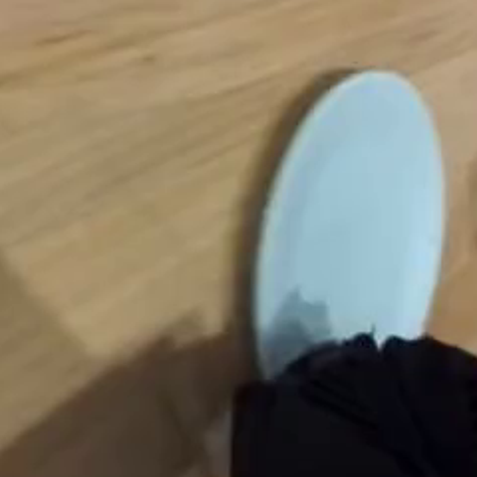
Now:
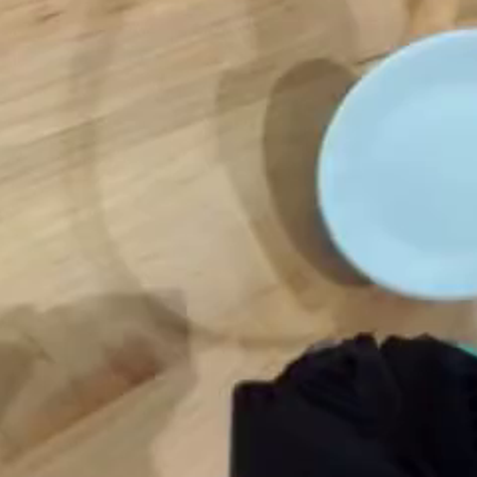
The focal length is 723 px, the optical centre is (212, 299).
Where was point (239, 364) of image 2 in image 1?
hidden
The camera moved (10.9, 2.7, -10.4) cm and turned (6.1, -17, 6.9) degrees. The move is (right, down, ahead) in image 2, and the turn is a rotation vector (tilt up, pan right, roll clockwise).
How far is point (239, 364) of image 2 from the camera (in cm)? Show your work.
Same point in image 1: hidden, so can't triangulate
Depth by eye ≈ 32.8 cm
